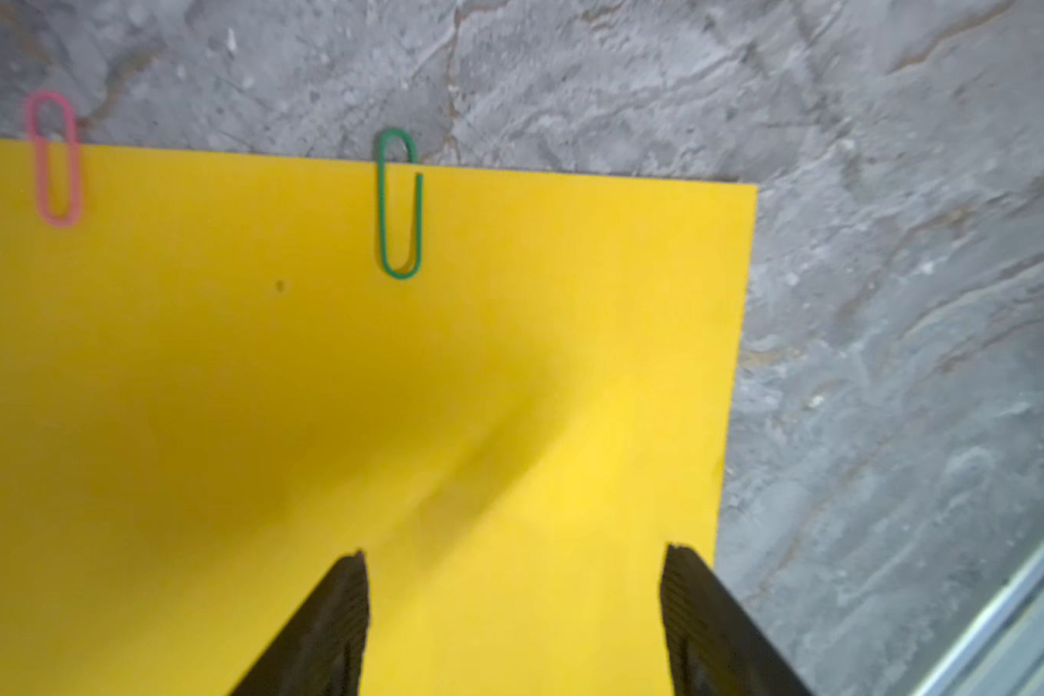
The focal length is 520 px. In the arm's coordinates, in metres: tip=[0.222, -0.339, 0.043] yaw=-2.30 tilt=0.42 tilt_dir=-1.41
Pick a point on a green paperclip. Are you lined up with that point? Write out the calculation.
Green paperclip: at (400, 202)
Spot straight below the gripper: (485, 493)
Offset right in the image: about -0.017 m
Offset up in the image: about 0.063 m
Image right, in the arm's axes = (cos(yaw), sin(yaw)) = (cos(-2.30), sin(-2.30)) = (-0.666, -0.746)
Image up, in the arm's axes = (-sin(yaw), cos(yaw)) = (0.746, -0.666)
Move = offset right * image right + offset up * image up = -0.017 * (-0.666, -0.746) + 0.063 * (0.746, -0.666) = (0.058, -0.029) m
Target = tip + move = (0.222, -0.339) + (0.058, -0.029) = (0.280, -0.368) m
Length of the move = sqrt(0.058^2 + (-0.029)^2) = 0.065 m
Lined up (within 0.02 m)? 0.065 >= 0.02, so no
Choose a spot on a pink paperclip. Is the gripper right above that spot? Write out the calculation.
Pink paperclip: at (54, 157)
Spot straight below the gripper: (485, 493)
Offset right in the image: about -0.075 m
Offset up in the image: about 0.071 m
Image right, in the arm's axes = (cos(yaw), sin(yaw)) = (cos(-2.30), sin(-2.30)) = (-0.666, -0.746)
Image up, in the arm's axes = (-sin(yaw), cos(yaw)) = (0.746, -0.666)
Move = offset right * image right + offset up * image up = -0.075 * (-0.666, -0.746) + 0.071 * (0.746, -0.666) = (0.103, 0.009) m
Target = tip + move = (0.222, -0.339) + (0.103, 0.009) = (0.325, -0.330) m
Length of the move = sqrt(0.103^2 + 0.009^2) = 0.103 m
Lined up (within 0.02 m)? 0.103 >= 0.02, so no
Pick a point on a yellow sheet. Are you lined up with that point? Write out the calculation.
Yellow sheet: at (189, 407)
Spot straight below the gripper: (485, 493)
Offset right in the image: about -0.059 m
Offset up in the image: about 0.027 m
Image right, in the arm's axes = (cos(yaw), sin(yaw)) = (cos(-2.30), sin(-2.30)) = (-0.666, -0.746)
Image up, in the arm's axes = (-sin(yaw), cos(yaw)) = (0.746, -0.666)
Move = offset right * image right + offset up * image up = -0.059 * (-0.666, -0.746) + 0.027 * (0.746, -0.666) = (0.059, 0.026) m
Target = tip + move = (0.222, -0.339) + (0.059, 0.026) = (0.281, -0.313) m
Length of the move = sqrt(0.059^2 + 0.026^2) = 0.064 m
Lined up (within 0.02 m)? 0.064 >= 0.02, so no
